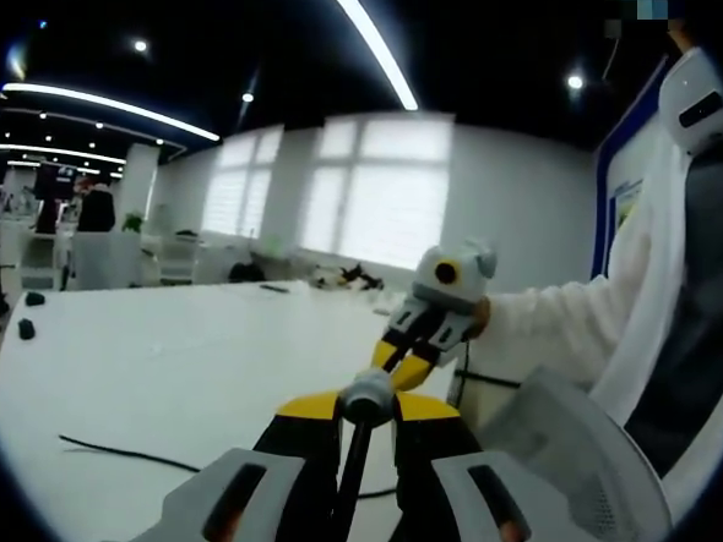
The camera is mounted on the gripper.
Tell me how far into the scene the spot at (487,321) sits, measured from the camera. In metres, please. Round it.
=> 0.3 meters
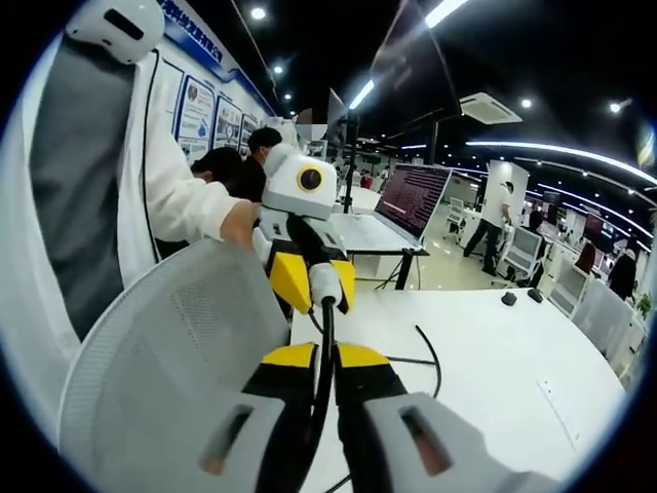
Tell me how far into the scene the spot at (380,297) sits, measured from the camera. In metres, please. Round it.
=> 0.6 meters
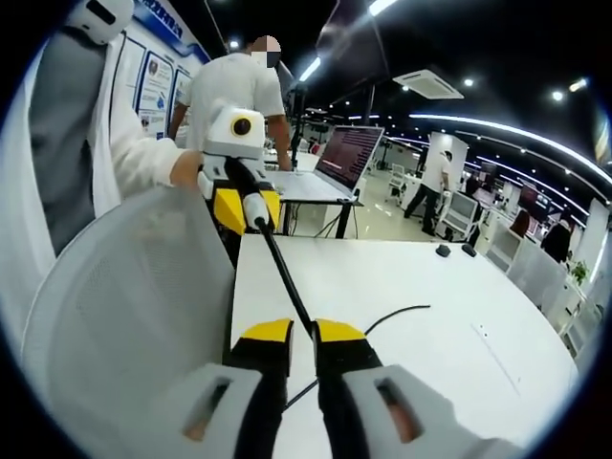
Tell me how far into the scene the spot at (201,290) sits, measured from the camera. In metres, please. Round it.
=> 0.3 meters
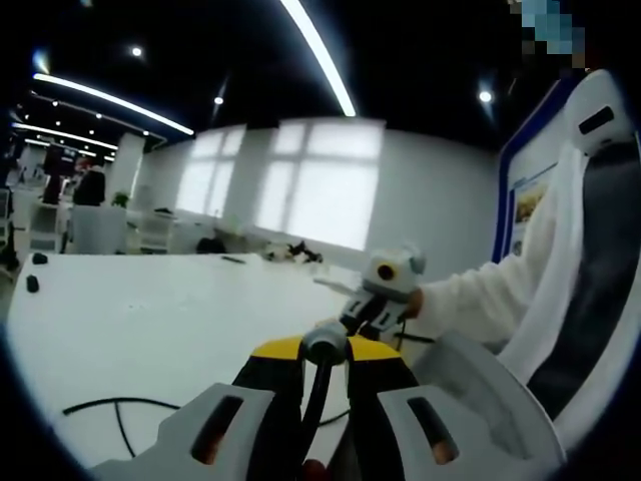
Tell me how far into the scene the gland at pixel (326,344) sits, measured from the camera. In metres, please. Round it.
=> 0.1 meters
